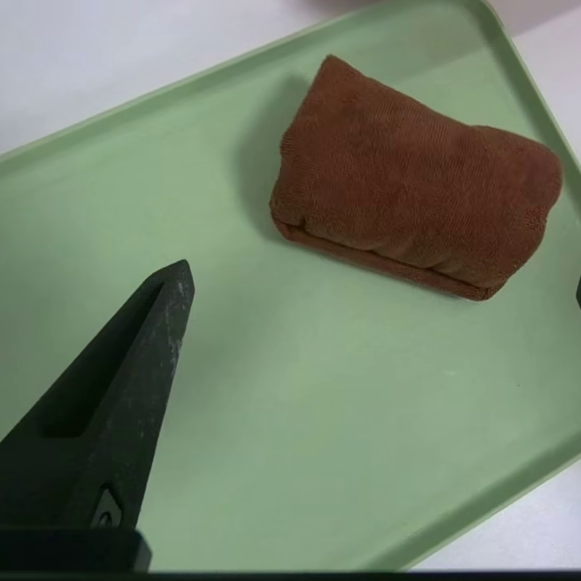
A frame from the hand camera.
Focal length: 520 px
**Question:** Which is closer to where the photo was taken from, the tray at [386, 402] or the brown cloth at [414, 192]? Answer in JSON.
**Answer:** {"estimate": "brown cloth"}

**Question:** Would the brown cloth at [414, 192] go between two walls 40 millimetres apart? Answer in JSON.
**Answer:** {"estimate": false}

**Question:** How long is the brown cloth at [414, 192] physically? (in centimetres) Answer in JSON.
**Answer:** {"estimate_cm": 12.3}

